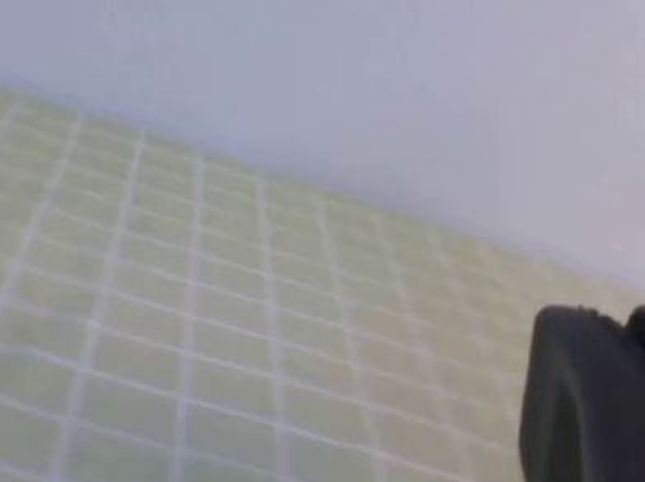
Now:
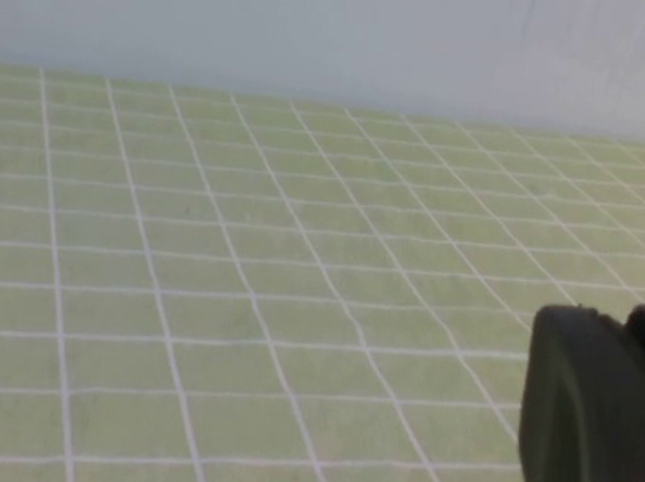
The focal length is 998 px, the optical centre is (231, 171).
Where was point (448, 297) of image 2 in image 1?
hidden
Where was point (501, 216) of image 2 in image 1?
hidden
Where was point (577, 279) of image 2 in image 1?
out of view
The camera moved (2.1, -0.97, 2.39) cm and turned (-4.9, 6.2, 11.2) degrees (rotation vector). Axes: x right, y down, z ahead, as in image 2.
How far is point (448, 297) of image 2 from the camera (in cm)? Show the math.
Match in image 1: hidden, so can't triangulate
Depth by eye ≈ 59.8 cm
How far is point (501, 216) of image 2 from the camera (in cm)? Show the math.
Match in image 1: hidden, so can't triangulate
Depth by eye ≈ 72.7 cm
